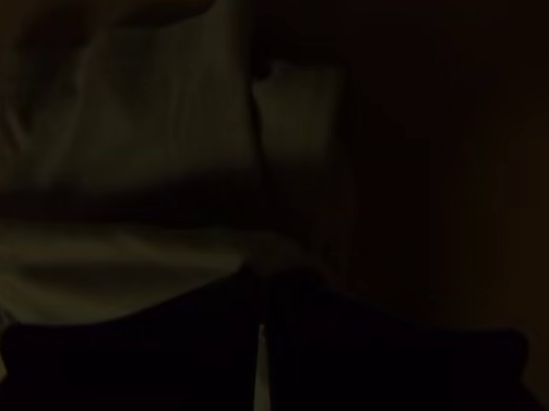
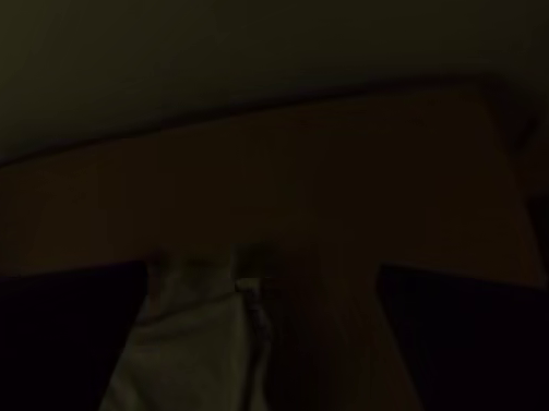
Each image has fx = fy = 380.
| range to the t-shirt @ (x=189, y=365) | 36.6 cm. |
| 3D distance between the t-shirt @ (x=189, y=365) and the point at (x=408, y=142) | 36.0 cm. |
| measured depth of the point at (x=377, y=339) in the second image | 35.8 cm. |
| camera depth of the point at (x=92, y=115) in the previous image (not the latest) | 12.6 cm. |
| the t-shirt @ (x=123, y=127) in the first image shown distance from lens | 12.6 cm. |
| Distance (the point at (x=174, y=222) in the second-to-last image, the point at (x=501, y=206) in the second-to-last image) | 13.7 cm. |
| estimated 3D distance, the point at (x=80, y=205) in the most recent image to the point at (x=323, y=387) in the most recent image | 38.5 cm. |
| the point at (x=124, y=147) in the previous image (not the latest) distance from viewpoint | 12.8 cm. |
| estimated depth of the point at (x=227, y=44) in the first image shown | 11.2 cm. |
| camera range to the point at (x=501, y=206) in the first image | 14.5 cm. |
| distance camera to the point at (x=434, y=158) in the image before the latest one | 14.3 cm. |
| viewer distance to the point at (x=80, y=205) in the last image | 46.8 cm. |
